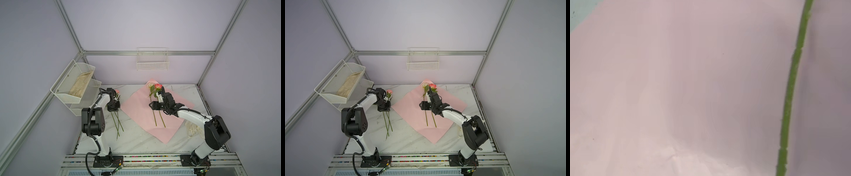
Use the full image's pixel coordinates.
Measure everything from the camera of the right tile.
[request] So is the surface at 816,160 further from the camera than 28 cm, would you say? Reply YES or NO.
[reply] NO
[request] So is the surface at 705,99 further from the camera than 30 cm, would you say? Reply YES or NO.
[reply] NO
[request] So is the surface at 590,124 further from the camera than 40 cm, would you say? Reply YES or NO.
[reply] NO
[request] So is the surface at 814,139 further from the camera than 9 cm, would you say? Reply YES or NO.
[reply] YES
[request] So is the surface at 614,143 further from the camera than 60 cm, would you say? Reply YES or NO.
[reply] NO
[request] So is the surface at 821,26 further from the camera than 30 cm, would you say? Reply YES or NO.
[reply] NO
